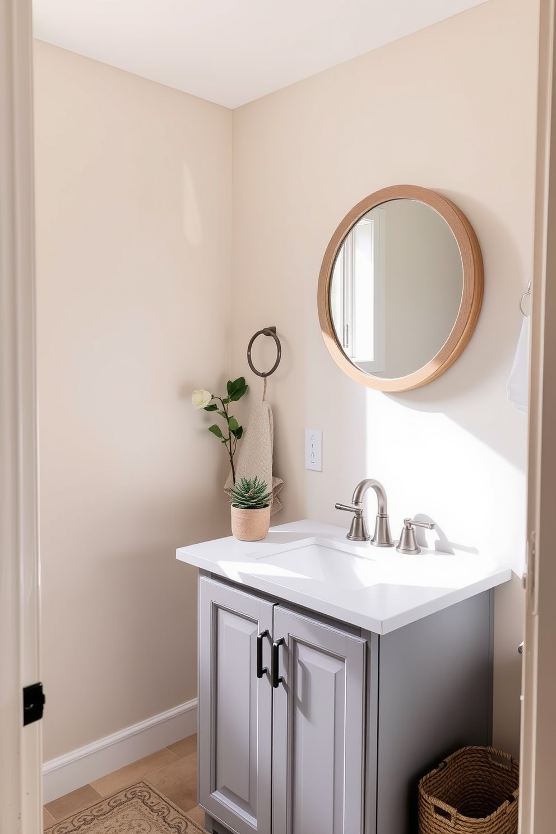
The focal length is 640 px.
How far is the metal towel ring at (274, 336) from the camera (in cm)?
238.3
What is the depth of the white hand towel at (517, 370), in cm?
156.8
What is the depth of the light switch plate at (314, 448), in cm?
228.1
